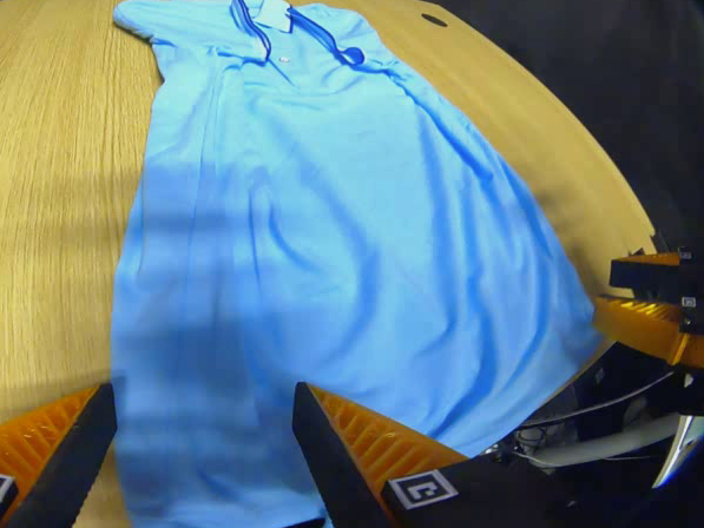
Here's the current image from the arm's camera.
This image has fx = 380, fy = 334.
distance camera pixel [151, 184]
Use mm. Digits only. 200
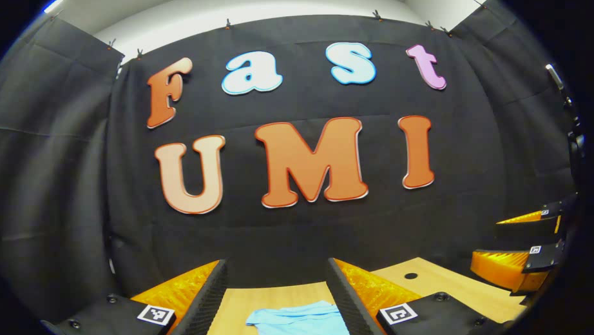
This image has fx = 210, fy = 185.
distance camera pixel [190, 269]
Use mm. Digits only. 673
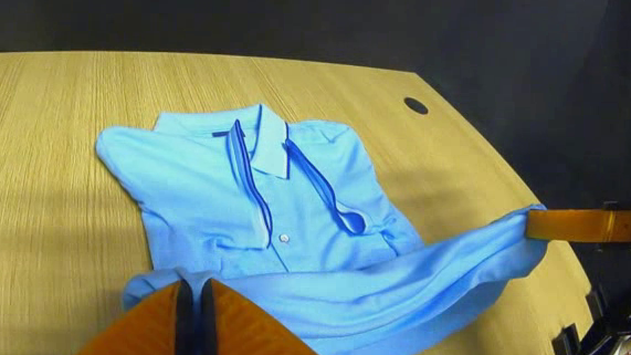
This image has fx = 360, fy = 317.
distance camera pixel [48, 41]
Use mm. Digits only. 379
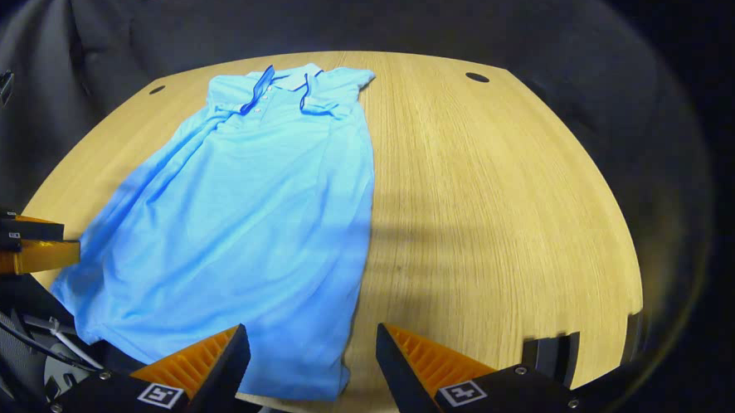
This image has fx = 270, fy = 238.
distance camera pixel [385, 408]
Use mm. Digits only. 127
